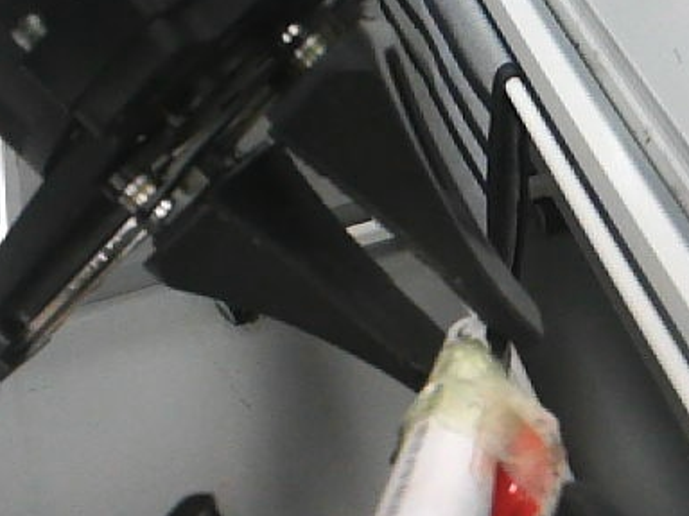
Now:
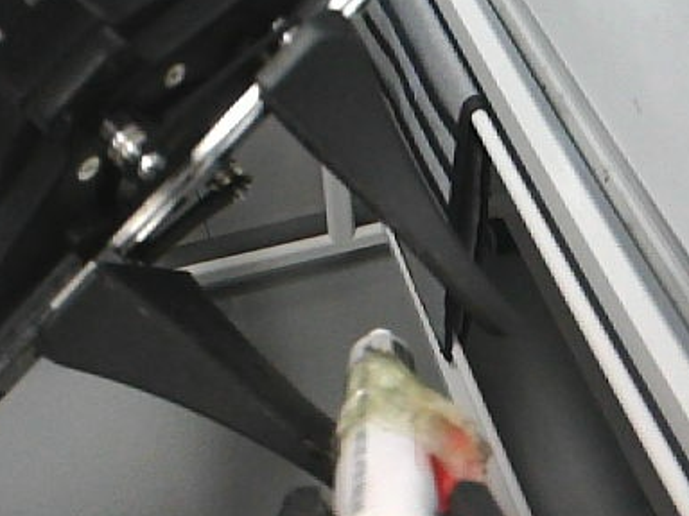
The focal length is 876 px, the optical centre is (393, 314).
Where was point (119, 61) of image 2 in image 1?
moved
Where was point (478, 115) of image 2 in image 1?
[512, 84]
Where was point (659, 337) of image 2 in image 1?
out of view
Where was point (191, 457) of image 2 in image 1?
[243, 450]
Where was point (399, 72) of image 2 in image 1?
[431, 45]
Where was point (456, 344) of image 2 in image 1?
hidden
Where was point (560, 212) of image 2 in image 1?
[600, 180]
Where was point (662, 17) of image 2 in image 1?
out of view
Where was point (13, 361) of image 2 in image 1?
moved
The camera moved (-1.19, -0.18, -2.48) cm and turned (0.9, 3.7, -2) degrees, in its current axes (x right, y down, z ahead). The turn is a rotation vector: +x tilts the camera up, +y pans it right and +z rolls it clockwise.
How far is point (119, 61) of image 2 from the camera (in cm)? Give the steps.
Match in image 1: it moved, so can't triangulate
Estimated depth ~ 16.1 cm
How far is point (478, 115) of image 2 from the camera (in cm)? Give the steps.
Match in image 1: (512, 84)
Lens distortion: small
With the camera's turn undone = (512, 84) rotated by (-0.9, -3.7, 2) degrees = (462, 103)
Disparity in x = 462 - 478 = -16 px
Pixels from centre = 462 - 393 = 69 px
Depth = (focal length * move right - pixels from centre * move ahead) / disparity = (876 * (-1.19) - 69 * (-2.48)) / (-16) = (-1042.44 - (-171.12)) / (-16) = -871.32 / (-16) = 54.5 cm
